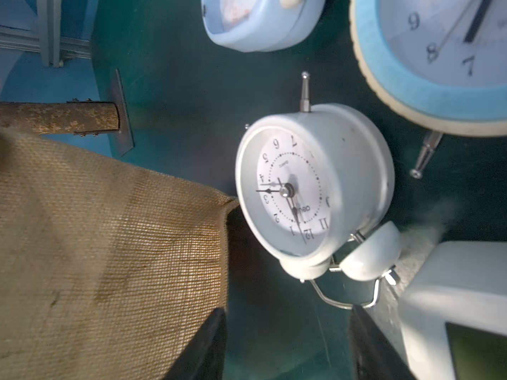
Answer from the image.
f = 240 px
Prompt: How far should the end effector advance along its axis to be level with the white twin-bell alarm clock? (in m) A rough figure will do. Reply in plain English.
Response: The white twin-bell alarm clock: 0.04 m.

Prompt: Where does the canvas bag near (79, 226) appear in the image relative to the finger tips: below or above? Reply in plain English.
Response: The canvas bag near (79, 226) appears above the finger tips in the image.

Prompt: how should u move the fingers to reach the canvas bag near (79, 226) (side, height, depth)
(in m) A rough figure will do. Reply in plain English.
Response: Should be 0.13 m to the left, 0.00 m up and 0.07 m forward.

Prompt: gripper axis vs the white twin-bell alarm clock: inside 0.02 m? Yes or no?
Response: no

